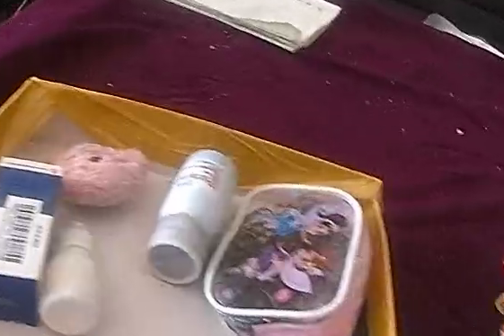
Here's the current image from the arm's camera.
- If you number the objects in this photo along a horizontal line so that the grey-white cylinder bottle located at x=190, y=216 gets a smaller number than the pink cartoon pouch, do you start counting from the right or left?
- Left.
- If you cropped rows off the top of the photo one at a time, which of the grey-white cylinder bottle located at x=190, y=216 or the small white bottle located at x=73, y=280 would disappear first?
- The grey-white cylinder bottle.
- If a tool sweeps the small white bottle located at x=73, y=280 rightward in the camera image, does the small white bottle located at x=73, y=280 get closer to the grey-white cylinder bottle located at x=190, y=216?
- Yes.
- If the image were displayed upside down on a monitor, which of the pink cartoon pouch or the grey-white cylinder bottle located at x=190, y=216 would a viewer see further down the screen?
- The grey-white cylinder bottle.
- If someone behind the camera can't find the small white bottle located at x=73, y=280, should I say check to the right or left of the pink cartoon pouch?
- Left.
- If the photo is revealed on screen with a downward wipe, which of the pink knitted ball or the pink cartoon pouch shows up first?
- The pink knitted ball.
